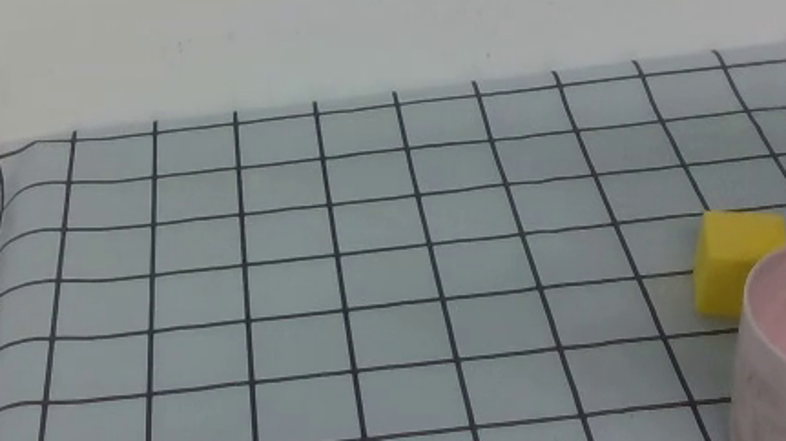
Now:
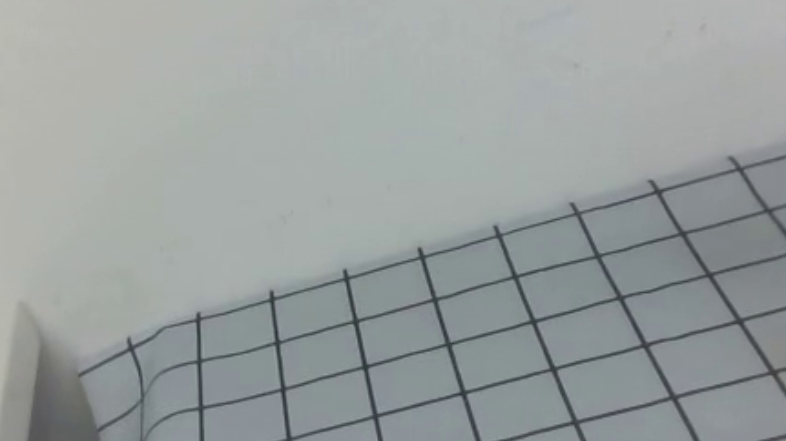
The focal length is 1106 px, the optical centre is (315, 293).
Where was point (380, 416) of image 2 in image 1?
[249, 265]
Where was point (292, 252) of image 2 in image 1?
[182, 84]
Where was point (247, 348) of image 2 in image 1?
[121, 178]
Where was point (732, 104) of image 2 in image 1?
[648, 9]
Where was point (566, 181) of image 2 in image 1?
[472, 59]
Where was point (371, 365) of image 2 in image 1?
[247, 213]
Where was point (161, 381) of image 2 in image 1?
[24, 197]
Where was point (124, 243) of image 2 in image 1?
[3, 42]
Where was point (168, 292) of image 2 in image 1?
[44, 104]
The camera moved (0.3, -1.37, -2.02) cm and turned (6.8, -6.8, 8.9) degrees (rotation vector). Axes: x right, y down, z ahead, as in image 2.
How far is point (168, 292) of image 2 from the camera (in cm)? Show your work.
In image 1: (44, 104)
Lens distortion: small
Without the rotation = (44, 104) rotated by (-6.8, 6.8, -8.9) degrees = (167, 272)
Parallax in y = 272 − 292 = -20 px
Pixels from centre = 272 − 293 = -21 px
Depth = (focal length × move down − pixels from centre × move ahead) / parallax = (1106 × (-1.37) − (-21) × (-2.02)) / (-20) = (-1515.22 − 42.42) / (-20) = -1557.64 / (-20) = 77.9 cm
